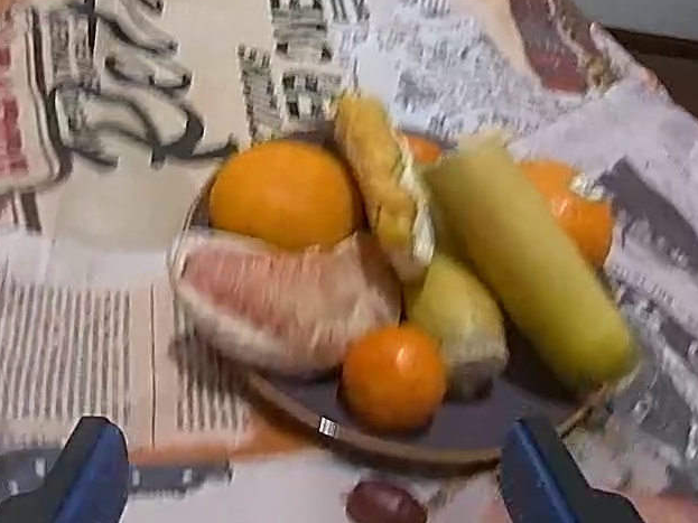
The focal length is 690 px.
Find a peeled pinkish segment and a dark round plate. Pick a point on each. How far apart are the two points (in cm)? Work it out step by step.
Peeled pinkish segment: pixel (275, 310), depth ≈ 23.3 cm
Dark round plate: pixel (462, 437), depth ≈ 24.5 cm
Offset in the image plane ≈ 8.4 cm
Depth offset = 24.5 - 23.3 = 1.2 cm
Total distance = sqrt(offset in the image plane^2 + depth offset^2) = sqrt(8.4^2 + 1.2^2) = 8.5 cm
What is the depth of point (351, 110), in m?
0.28
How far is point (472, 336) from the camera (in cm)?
24.7
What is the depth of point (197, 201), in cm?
29.9
